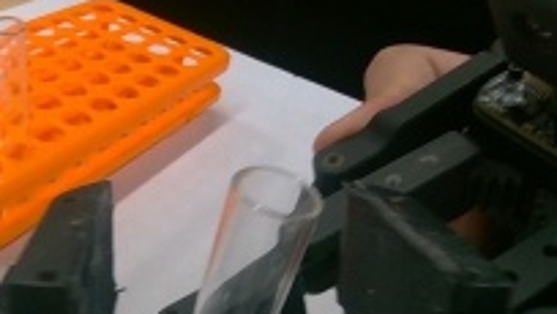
[request] Is the surface at column 348, row 50 further back in the scene than the surface at column 25, row 296?
[reply] yes
[request] Give the depth of the surface at column 266, row 217 relative to the camera.
[reply] 10.0 cm
[request] What is the distance between the camera and the surface at column 4, row 151?
[reply] 27.6 cm
[request] Estimate how far from the lens the surface at column 424, row 159 is.
[reply] 14.6 cm
[request] the depth at the surface at column 386, row 159?
[reply] 15.2 cm
[request] What's the depth to the surface at column 348, row 20?
[reply] 110.8 cm
